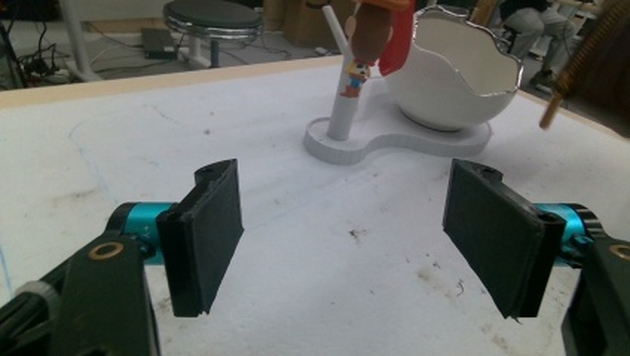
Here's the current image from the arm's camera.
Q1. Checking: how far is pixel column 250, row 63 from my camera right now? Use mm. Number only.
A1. 2093

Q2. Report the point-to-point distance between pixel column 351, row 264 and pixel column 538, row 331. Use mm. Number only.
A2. 114

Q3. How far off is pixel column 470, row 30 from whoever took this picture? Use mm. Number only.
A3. 349

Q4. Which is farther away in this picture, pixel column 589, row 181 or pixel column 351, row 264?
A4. pixel column 589, row 181

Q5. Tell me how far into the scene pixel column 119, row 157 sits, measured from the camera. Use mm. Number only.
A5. 233

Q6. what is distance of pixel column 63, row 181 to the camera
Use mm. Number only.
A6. 205

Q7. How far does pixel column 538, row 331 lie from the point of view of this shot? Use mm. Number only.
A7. 186

